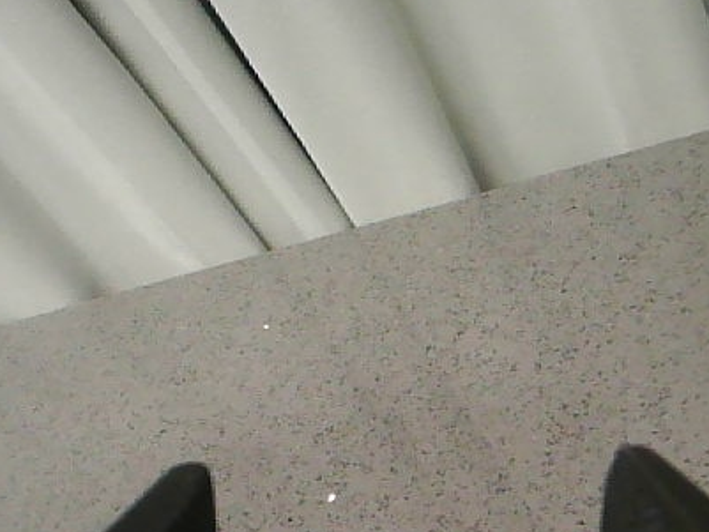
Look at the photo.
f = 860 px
camera to point column 414, row 214 distance pls
Give it in mm.
Answer: The z-distance from the camera to point column 414, row 214 is 593 mm.
Estimate how far from the lens point column 697, row 214 is. Give it in mm.
Answer: The distance from the camera to point column 697, row 214 comes out to 460 mm.
Let me check the distance from point column 414, row 214 to point column 188, row 274. Give it in mm.
Answer: A string stretched from point column 414, row 214 to point column 188, row 274 would measure 199 mm.
Tell me how far into the scene point column 11, row 396 sits, measured from the camera. Give it in mm.
Answer: From the lens, point column 11, row 396 is about 675 mm away.
Which is more close to camera, point column 230, row 255 or point column 345, row 62?
Answer: Checking point column 230, row 255 against point column 345, row 62, the one with less depth is point column 345, row 62.
What depth does the camera see point column 172, row 27 at? Give it in mm.
Answer: The distance from the camera to point column 172, row 27 comes out to 533 mm.
Distance from point column 172, row 27 to point column 230, row 255? Give it in mm.
Answer: Taking depth into account, point column 230, row 255 and point column 172, row 27 are 189 mm apart.
Find the depth of point column 188, row 274. Give it in mm.
Answer: In camera coordinates, point column 188, row 274 has a depth of 685 mm.
